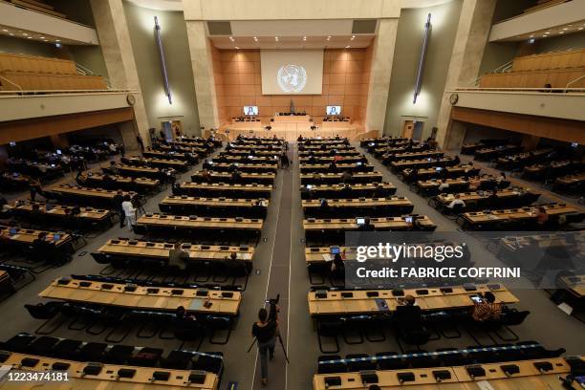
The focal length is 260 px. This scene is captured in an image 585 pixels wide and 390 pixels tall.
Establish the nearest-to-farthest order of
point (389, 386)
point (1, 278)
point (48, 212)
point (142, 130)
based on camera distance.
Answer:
point (389, 386) → point (1, 278) → point (48, 212) → point (142, 130)

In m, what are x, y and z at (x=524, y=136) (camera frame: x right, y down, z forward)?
(17.08, -4.33, 18.95)

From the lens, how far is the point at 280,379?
516 centimetres

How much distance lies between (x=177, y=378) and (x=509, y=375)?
562cm

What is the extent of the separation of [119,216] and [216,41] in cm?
2136

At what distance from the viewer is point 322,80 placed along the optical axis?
2828 cm

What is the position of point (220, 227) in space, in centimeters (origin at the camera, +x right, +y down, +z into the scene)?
(-252, 112, 897)

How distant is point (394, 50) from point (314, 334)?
983 inches

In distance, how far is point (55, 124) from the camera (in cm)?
1387

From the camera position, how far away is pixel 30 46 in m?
17.7

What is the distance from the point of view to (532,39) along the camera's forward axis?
694 inches

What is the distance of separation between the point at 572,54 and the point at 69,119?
90.4 feet

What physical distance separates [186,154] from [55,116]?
677cm

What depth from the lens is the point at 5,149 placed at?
16672mm

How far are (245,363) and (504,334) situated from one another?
6078 mm

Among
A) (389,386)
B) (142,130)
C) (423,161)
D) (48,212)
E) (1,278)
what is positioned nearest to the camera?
(389,386)

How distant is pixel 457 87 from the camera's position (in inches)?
755

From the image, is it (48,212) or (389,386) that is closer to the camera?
(389,386)

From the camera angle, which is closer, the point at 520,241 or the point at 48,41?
the point at 520,241

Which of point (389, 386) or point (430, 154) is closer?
point (389, 386)

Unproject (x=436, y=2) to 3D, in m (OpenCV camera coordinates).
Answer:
(11.69, -15.65, 20.89)

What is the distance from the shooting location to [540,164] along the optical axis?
15.2m

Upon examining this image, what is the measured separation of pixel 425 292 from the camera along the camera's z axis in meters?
6.28
